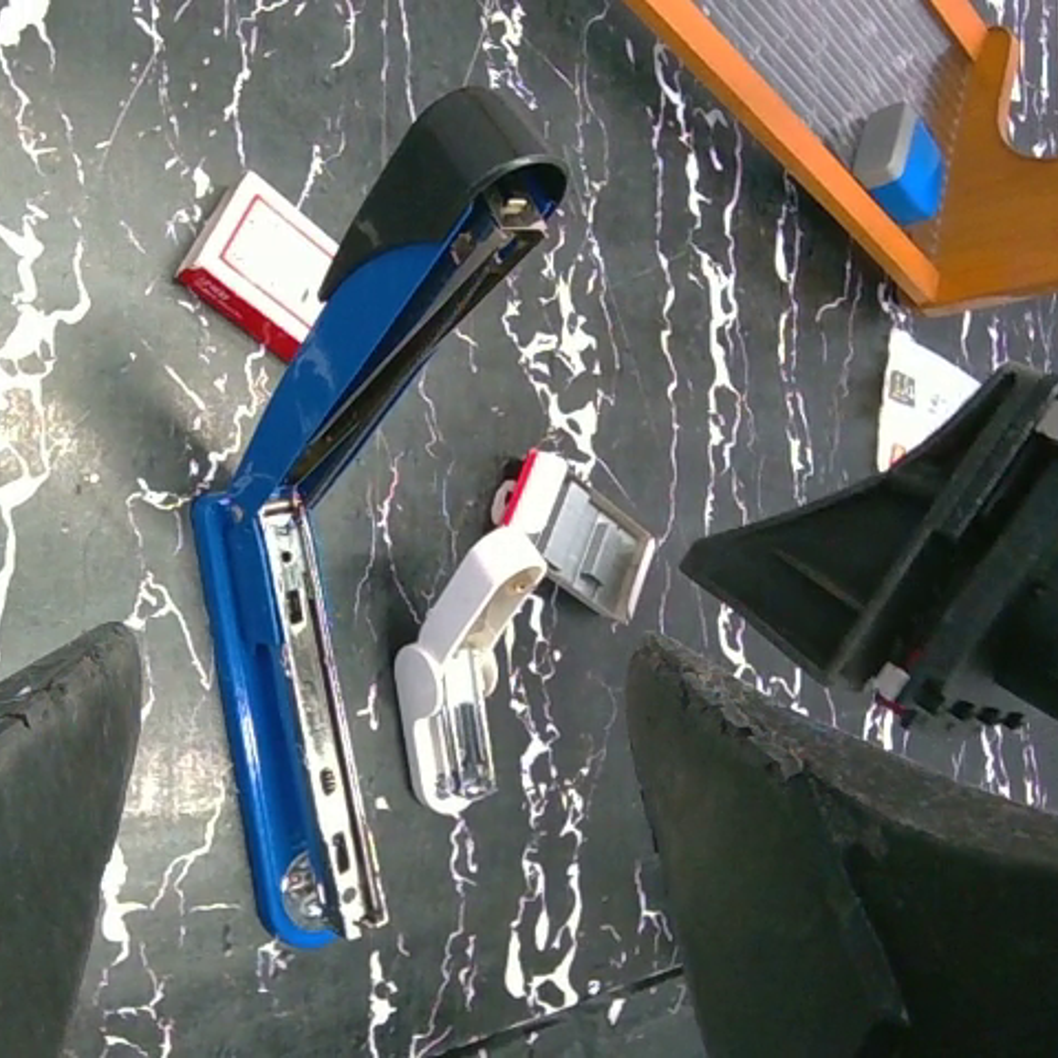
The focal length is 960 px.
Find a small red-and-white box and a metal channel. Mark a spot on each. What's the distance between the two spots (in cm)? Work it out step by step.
Small red-and-white box: pixel (252, 265), depth ≈ 29.7 cm
Metal channel: pixel (355, 902), depth ≈ 29.8 cm
Difference in the image plane ≈ 20.2 cm
Depth difference = 29.8 − 29.7 = 0.1 cm
Total distance = √(difference in the image plane² + depth difference²) = √(20.2² + 0.1²) = 20.2 cm
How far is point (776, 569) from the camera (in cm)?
30.3
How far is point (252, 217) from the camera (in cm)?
29.8
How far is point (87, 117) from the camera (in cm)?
28.4
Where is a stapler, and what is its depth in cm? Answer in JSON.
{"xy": [461, 203], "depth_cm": 18.3}
